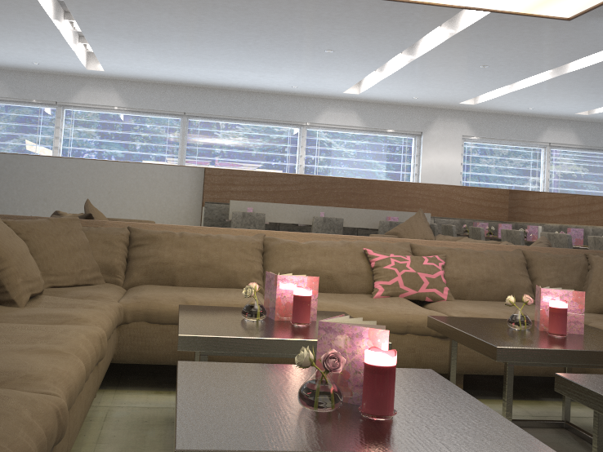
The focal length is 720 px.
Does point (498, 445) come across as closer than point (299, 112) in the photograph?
Yes

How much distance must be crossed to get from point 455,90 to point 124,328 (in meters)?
7.13

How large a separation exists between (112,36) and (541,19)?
425 cm

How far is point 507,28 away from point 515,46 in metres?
0.69

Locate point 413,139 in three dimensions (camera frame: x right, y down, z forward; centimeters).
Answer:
(171, -131, 1095)

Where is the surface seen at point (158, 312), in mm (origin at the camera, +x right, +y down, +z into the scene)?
(-597, 356, 3047)

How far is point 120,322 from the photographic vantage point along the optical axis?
2.99 metres

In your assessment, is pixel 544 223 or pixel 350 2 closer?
pixel 544 223

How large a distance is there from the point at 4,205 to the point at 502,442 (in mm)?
3108

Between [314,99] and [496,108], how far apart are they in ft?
8.76

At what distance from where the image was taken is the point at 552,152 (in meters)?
11.3

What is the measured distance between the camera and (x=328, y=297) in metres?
3.54

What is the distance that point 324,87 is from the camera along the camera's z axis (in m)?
9.67

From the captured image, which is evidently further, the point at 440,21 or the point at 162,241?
the point at 440,21

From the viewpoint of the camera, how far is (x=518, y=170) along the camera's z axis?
11.3 meters

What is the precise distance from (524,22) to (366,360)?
5.20m

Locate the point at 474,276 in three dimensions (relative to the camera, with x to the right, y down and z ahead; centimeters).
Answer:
(90, 26, 379)

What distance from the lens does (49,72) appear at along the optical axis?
9.80m

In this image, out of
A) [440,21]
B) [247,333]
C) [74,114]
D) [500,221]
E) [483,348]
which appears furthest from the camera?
[74,114]

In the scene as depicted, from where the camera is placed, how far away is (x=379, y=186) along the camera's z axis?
407 cm

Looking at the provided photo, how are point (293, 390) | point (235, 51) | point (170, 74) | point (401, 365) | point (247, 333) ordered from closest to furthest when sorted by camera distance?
point (293, 390), point (247, 333), point (401, 365), point (235, 51), point (170, 74)

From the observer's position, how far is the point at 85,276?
3307 mm

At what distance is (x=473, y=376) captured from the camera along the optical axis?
152 inches
